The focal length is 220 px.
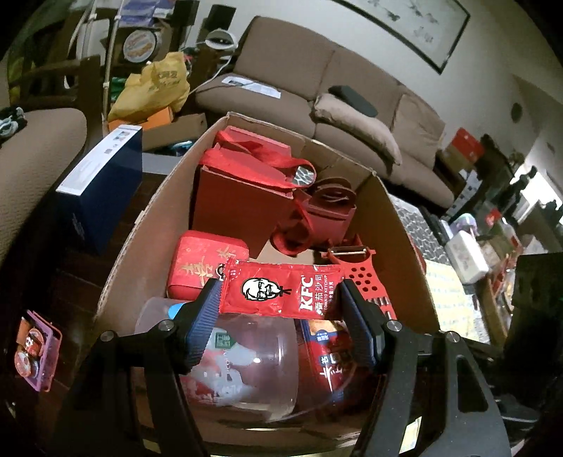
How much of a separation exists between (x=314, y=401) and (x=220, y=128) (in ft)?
1.03

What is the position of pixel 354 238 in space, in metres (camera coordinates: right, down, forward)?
(0.116, 0.018, 0.325)

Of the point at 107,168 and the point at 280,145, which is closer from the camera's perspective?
the point at 280,145

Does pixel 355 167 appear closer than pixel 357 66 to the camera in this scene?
Yes

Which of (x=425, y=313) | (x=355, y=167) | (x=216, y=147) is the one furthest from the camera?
(x=355, y=167)

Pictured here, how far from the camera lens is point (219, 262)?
0.20 m

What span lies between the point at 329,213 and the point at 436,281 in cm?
40.0

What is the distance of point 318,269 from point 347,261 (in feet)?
0.48

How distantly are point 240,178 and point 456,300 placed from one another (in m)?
0.62

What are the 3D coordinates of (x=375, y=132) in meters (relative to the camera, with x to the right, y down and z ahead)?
(0.481, -0.474, 0.941)

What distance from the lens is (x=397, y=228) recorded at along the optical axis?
0.816 ft

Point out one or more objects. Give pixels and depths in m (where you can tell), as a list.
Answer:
- blue box (102,186): 0.477 m
- red KFC ketchup packet (282,289): 0.121 m
- clear plastic container (243,355)
- red perforated grater (366,278): 0.216 m
- open cardboard box (141,225): 0.112 m

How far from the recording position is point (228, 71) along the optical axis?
1130mm

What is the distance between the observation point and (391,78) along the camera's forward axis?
1.25m

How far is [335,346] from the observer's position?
0.17 meters

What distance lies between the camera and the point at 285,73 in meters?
1.19

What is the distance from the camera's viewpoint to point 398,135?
1.40 m

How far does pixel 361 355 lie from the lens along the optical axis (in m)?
0.07
